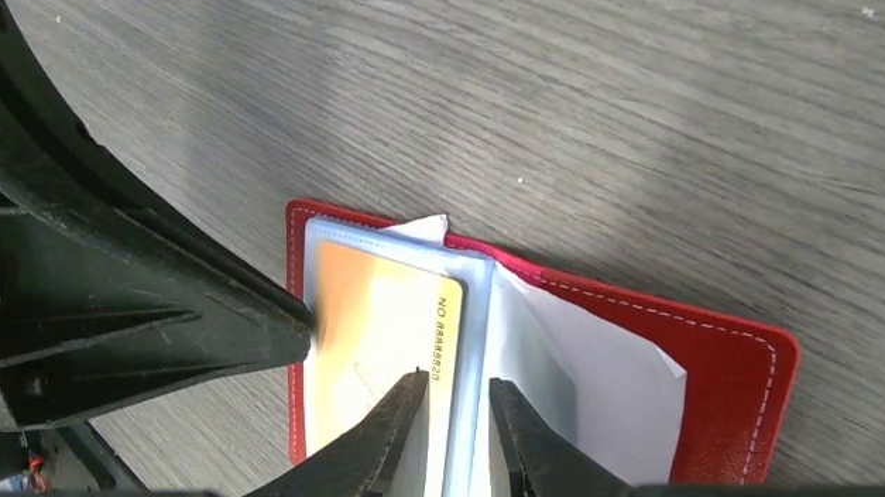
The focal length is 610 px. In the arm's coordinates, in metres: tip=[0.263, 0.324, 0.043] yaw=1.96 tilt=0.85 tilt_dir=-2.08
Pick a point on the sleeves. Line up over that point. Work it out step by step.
Sleeves: at (527, 366)
Going straight down, the gripper lands at: (513, 357)
Offset right in the image ≈ 0.010 m
Offset up in the image ≈ 0.003 m
Image right, in the arm's axes = (cos(yaw), sin(yaw)) = (cos(1.96), sin(1.96)) = (-0.379, 0.925)
Image up, in the arm's axes = (-sin(yaw), cos(yaw)) = (-0.925, -0.379)
Move = offset right × image right + offset up × image up = 0.010 × (-0.379, 0.925) + 0.003 × (-0.925, -0.379) = (-0.007, 0.008) m
New position = tip + move = (0.263, 0.324) + (-0.007, 0.008) = (0.256, 0.332) m
Distance to move = √((-0.007)² + 0.008²) = 0.011 m
Lined up before the move (within 0.02 m)? 0.011 < 0.02, so yes
